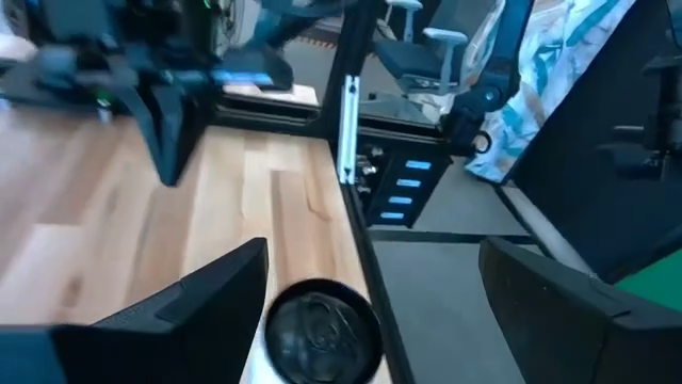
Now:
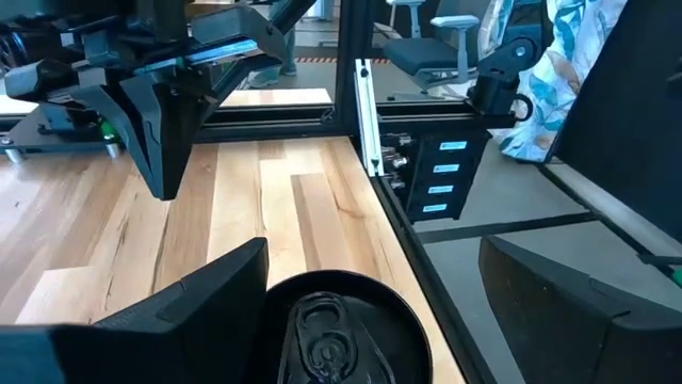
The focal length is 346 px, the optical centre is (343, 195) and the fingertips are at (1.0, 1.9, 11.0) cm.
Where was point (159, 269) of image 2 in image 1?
[145, 239]
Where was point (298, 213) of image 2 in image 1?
[273, 207]
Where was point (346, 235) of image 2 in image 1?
[312, 234]
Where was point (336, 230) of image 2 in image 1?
[304, 228]
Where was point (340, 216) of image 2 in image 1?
[310, 215]
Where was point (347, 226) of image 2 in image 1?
[314, 226]
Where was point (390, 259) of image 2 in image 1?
[346, 261]
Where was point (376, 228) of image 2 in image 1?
[339, 232]
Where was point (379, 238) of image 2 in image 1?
[340, 241]
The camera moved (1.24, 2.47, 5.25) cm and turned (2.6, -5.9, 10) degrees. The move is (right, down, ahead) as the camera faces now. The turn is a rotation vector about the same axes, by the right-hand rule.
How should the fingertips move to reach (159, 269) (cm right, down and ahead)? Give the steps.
Match in image 1: (145, 239)
Lens distortion: small
Corrected for the turn = (145, 239) rotated by (-2.6, 5.9, -10) degrees = (199, 282)
Parallax in x = 199 - 159 = 40 px
Pixels from centre = 199 - 343 = -144 px
Depth = (focal length * move right - pixels from centre * move ahead) / parallax = (346 * 1.24 - (-144) * 5.25) / 40 = (429.04 - (-756)) / 40 = 1185.04 / 40 = 29.6 cm
Right of the camera = (x - centre x) * depth / focal length = (159 - 343) * 29.6 / 346 = -15.7 cm
Down from the camera = (y - centre y) * depth / focal length = (269 - 195) * 29.6 / 346 = 6.3 cm
Offset = (right, down, depth) - fingertips = (-15.7, 6.3, 29.6) - (1.0, 1.9, 11.0) = (-16.7, 4.4, 18.6) cm
Between the fingers? no
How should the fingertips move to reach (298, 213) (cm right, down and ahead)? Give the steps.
Match in image 1: (273, 207)
Lens distortion: small
Corrected for the turn = (273, 207) rotated by (-2.6, 5.9, -10) degrees = (314, 231)
Parallax in y = 231 - 213 = 18 px
Pixels from centre = 231 - 195 = 36 px
Depth = (focal length * move down - pixels from centre * move ahead) / parallax = (346 * 2.47 - 36 * 5.25) / 18 = (854.62 - 189) / 18 = 665.62 / 18 = 37.0 cm
Right of the camera = (x - centre x) * depth / focal length = (298 - 343) * 37.0 / 346 = -4.8 cm
Down from the camera = (y - centre y) * depth / focal length = (213 - 195) * 37.0 / 346 = 1.9 cm
Offset = (right, down, depth) - fingertips = (-4.8, 1.9, 37.0) - (1.0, 1.9, 11.0) = (-5.8, 0.0, 26.0) cm
Between the fingers? no
